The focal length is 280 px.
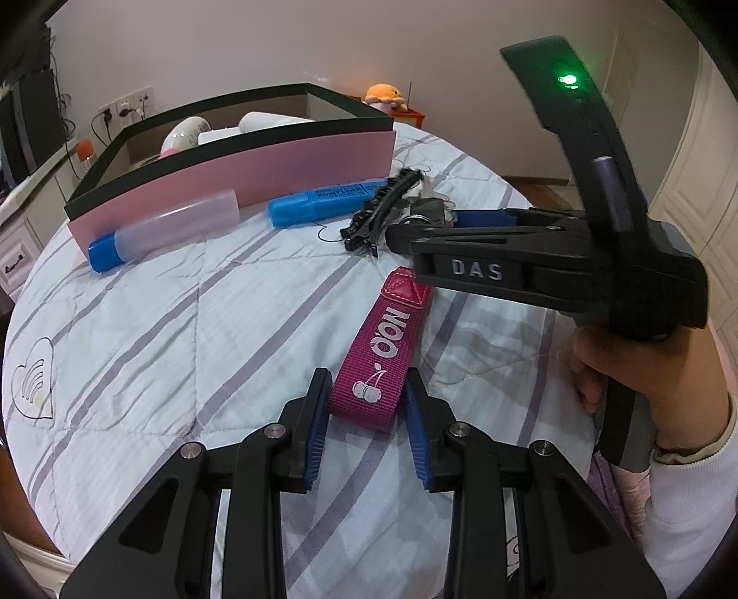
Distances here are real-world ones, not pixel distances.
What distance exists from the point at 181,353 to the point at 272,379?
0.051m

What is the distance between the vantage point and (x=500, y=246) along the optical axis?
8.8cm

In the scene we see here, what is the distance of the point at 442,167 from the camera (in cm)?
27.0

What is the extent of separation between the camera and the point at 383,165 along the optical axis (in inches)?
9.27

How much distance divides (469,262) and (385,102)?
1.135 m

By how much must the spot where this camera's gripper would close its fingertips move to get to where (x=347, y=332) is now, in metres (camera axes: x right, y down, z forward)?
(-0.006, -0.021, 0.006)

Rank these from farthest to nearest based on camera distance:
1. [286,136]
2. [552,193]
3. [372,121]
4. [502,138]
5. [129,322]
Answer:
[552,193], [502,138], [372,121], [286,136], [129,322]

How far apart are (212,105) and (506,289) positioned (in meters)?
0.413

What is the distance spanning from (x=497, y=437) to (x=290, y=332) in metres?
0.108

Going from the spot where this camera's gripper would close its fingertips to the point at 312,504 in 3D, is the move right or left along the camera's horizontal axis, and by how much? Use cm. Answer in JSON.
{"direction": "left", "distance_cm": 1.8}

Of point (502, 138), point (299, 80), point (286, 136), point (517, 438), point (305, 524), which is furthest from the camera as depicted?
point (502, 138)

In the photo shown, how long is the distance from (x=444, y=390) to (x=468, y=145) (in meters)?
1.756

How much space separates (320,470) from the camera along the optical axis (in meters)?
0.094

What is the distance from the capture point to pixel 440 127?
4.196 feet

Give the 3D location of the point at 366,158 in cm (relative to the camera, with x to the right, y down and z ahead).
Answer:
(0.4, -12.4, 22.2)

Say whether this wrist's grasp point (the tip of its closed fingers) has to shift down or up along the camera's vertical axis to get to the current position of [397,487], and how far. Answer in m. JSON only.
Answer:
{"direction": "down", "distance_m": 0.036}

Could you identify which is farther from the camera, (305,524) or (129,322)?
(129,322)

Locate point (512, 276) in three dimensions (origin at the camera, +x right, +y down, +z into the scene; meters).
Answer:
(0.051, -0.009, 0.086)

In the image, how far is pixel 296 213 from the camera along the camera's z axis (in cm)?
18.3

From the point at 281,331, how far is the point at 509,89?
1917 mm

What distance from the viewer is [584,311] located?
0.223 ft

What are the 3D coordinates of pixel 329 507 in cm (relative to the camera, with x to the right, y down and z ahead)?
(-1.2, 7.5, 8.5)

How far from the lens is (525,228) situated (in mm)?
102

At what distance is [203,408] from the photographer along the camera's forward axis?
0.341 ft

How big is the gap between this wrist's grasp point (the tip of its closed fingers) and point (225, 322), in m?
0.073

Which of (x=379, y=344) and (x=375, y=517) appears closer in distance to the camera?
(x=375, y=517)

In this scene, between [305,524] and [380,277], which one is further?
[380,277]
